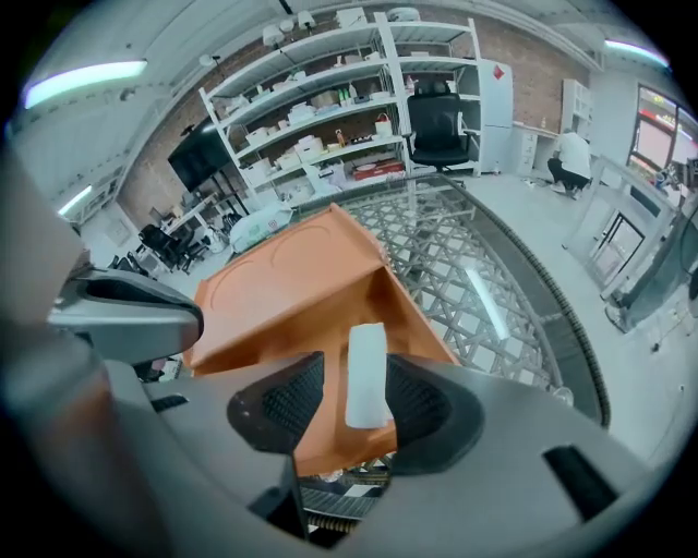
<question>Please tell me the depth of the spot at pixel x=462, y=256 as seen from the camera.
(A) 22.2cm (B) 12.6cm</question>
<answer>A</answer>
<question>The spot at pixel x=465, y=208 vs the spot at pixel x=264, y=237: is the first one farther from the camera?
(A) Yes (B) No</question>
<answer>B</answer>
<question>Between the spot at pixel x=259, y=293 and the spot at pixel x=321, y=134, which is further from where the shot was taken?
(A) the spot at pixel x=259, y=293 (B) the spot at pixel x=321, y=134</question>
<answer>B</answer>
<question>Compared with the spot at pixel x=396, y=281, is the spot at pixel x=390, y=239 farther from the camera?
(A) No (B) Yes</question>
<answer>B</answer>
